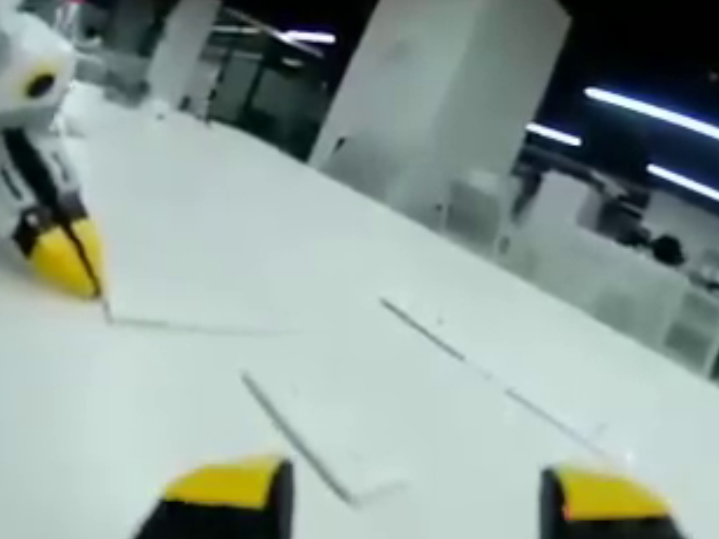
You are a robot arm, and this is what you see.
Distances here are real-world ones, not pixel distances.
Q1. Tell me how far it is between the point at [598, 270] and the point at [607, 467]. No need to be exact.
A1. about 81 centimeters

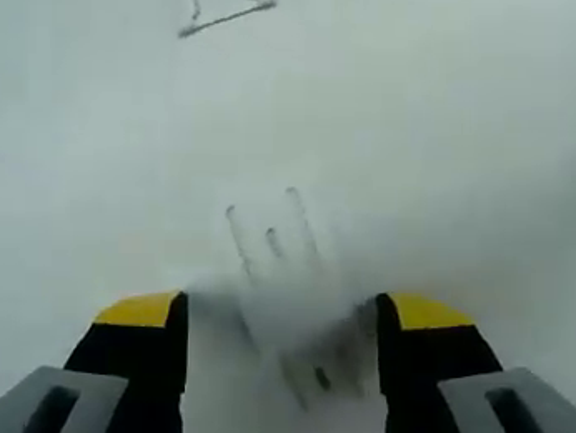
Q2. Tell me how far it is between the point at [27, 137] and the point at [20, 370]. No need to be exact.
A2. about 12 centimeters

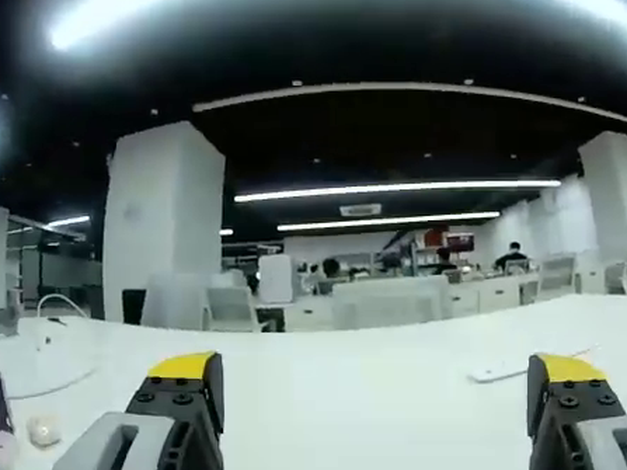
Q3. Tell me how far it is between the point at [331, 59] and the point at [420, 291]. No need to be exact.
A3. about 227 centimeters

